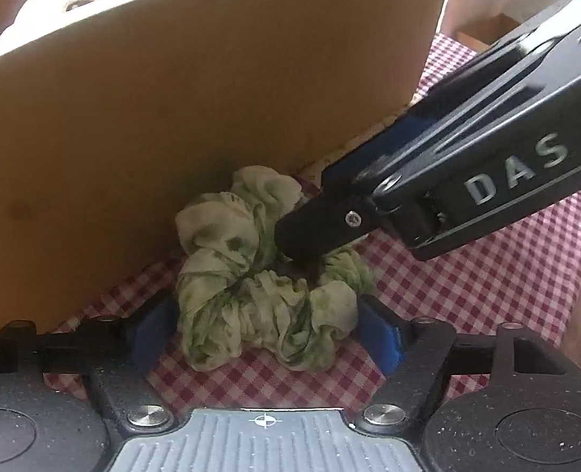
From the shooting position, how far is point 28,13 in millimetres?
164

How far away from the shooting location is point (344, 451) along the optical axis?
0.177ft

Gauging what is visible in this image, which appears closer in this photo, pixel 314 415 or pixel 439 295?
pixel 314 415

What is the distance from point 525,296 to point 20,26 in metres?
0.31

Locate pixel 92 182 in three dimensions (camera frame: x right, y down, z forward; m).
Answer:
(-0.060, -0.016, 0.110)

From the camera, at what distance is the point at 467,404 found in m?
0.06

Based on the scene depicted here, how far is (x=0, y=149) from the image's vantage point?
0.08m

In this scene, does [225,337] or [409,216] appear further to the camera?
[225,337]

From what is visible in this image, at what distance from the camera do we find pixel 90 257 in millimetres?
131

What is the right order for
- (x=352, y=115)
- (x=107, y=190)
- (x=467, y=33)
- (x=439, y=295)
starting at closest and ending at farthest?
(x=107, y=190) → (x=439, y=295) → (x=352, y=115) → (x=467, y=33)

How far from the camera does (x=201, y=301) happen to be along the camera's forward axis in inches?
5.01

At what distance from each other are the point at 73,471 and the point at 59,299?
0.11 m

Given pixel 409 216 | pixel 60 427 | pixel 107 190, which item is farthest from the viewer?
pixel 107 190

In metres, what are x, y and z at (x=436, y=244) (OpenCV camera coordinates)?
(0.029, 0.002, 0.077)

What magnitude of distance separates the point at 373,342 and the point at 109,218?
0.317ft

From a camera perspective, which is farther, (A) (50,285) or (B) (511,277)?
(B) (511,277)

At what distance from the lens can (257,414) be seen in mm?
63

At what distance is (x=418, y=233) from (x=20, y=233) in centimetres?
10.9

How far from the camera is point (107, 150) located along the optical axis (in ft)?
0.35

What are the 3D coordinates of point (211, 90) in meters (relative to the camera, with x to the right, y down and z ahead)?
(-0.025, -0.047, 0.121)

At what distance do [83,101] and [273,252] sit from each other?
0.08 m

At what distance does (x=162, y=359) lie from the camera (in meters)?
0.14

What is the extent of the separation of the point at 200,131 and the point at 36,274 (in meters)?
0.08
